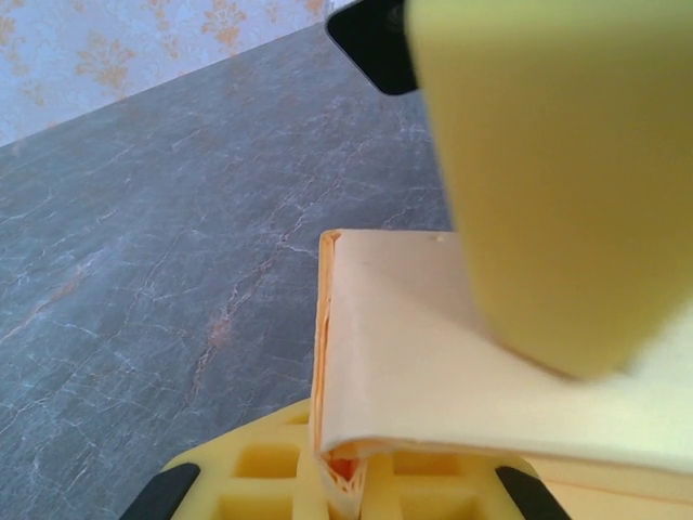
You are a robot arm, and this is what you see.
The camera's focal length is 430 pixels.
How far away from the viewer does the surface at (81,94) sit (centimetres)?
Maybe 42 centimetres.

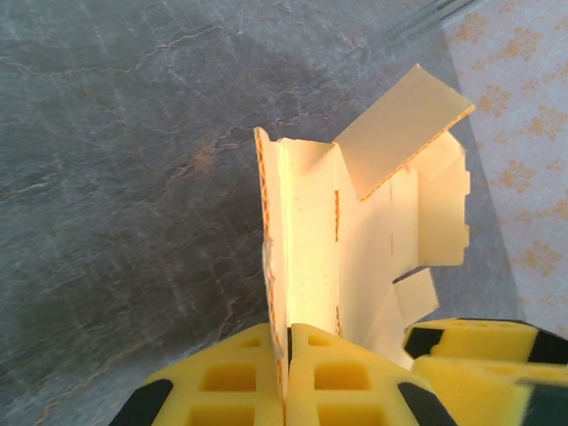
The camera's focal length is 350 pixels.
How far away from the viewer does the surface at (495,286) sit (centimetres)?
Maybe 47 centimetres.

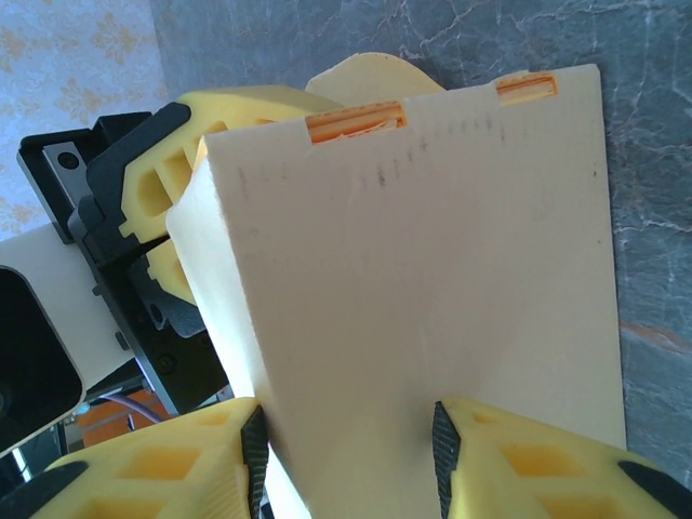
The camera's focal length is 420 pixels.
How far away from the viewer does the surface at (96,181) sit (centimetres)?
Maybe 12 centimetres.

